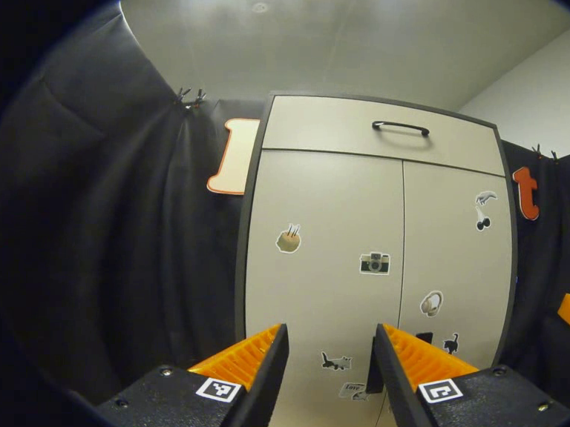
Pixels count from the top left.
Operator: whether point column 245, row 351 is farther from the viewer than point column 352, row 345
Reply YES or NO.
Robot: NO
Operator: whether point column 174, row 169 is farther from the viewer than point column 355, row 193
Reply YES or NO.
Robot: YES
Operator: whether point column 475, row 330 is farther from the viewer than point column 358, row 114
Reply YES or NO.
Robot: NO
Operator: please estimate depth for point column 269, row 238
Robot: approx. 35.3 cm
